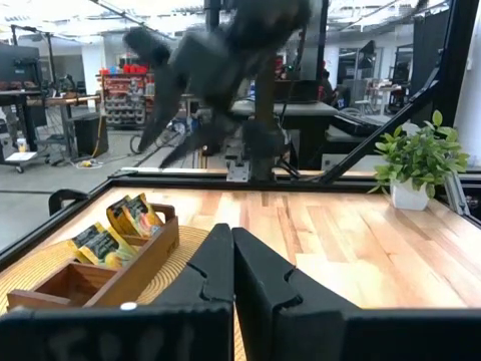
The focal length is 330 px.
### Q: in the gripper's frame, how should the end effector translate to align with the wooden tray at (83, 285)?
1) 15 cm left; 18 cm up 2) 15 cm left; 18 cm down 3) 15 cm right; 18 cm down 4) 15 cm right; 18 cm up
2

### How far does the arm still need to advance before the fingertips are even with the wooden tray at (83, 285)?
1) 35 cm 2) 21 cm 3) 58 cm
2

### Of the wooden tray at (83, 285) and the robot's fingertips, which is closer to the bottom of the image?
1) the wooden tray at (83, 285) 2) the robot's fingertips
1

